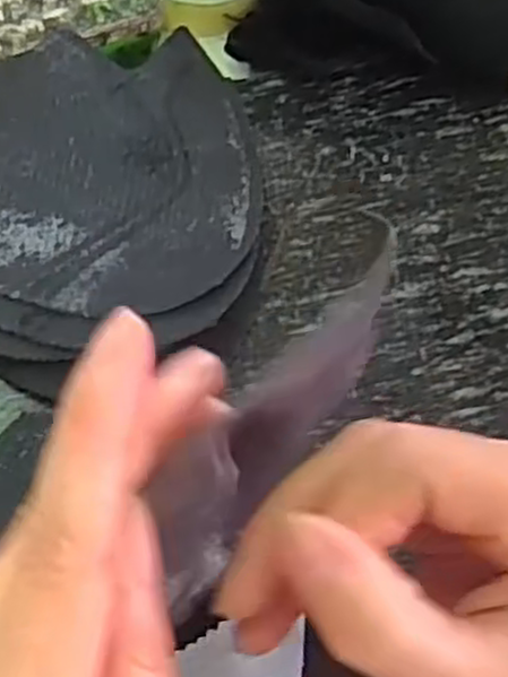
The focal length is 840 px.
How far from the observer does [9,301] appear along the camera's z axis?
35.5 cm

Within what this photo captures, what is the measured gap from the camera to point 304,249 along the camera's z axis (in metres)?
0.40

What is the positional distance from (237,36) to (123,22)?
0.08 m

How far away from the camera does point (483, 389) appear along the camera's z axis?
38.0 centimetres

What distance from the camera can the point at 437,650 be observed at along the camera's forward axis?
0.555ft

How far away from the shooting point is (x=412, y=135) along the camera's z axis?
1.442 feet

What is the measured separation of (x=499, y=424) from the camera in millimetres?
373

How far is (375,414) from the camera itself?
0.37 metres

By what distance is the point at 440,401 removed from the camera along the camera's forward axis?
0.38 meters

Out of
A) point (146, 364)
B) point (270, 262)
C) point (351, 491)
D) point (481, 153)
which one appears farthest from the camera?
point (481, 153)

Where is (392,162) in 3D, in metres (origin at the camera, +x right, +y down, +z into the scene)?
(0.068, -0.088, 0.430)

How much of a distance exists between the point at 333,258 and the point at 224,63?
14.7cm

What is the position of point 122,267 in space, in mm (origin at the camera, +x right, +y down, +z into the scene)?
(-58, -31, 365)

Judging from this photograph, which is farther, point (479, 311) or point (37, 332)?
point (479, 311)

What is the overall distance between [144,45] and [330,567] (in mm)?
339

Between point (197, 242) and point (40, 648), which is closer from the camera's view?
point (40, 648)

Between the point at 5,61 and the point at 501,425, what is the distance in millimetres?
288

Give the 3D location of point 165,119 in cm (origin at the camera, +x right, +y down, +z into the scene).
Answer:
(-4.3, -10.5, 40.2)

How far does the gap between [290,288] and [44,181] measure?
124 mm

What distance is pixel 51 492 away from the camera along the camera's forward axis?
0.466ft

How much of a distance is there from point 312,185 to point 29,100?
14.4 centimetres

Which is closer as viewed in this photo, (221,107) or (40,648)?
(40,648)

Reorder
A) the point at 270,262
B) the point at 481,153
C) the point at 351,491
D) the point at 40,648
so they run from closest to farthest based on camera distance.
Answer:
the point at 40,648, the point at 351,491, the point at 270,262, the point at 481,153
